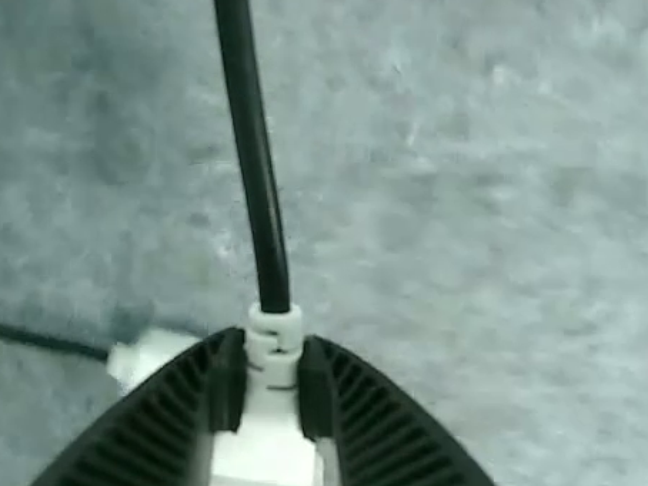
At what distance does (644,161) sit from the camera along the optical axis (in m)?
0.208

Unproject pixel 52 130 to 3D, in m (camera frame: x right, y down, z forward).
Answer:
(-0.091, -0.038, 0.215)

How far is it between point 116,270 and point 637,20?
18.9cm

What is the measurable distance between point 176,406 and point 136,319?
0.440ft

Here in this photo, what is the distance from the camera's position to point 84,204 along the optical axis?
0.724 ft

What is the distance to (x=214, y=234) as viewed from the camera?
0.221 metres

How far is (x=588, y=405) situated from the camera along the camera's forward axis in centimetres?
22.9

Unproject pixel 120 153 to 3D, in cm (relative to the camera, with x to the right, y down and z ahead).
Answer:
(-6.8, -3.0, 21.5)

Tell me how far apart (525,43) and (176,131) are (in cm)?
11.5

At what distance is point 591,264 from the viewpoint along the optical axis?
0.216m

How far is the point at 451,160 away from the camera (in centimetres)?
21.0

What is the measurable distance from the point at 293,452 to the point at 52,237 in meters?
0.141

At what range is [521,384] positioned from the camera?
0.750 feet

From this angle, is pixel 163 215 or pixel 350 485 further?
pixel 163 215

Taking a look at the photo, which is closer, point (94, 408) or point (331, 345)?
point (331, 345)

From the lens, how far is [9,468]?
0.250 metres

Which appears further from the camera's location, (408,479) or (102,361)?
(102,361)
